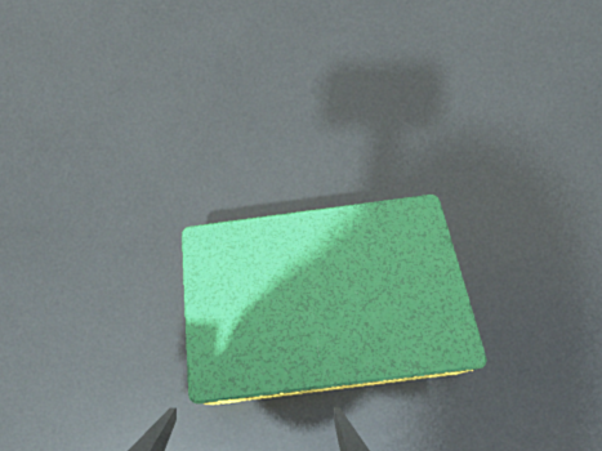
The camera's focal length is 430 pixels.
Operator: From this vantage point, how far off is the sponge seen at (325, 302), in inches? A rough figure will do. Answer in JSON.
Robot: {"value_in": 7}
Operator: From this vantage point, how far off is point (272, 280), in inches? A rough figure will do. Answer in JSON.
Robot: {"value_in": 7}
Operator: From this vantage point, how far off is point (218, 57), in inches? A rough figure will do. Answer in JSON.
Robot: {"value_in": 10}
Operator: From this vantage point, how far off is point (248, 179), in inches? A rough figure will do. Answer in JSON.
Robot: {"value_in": 9}
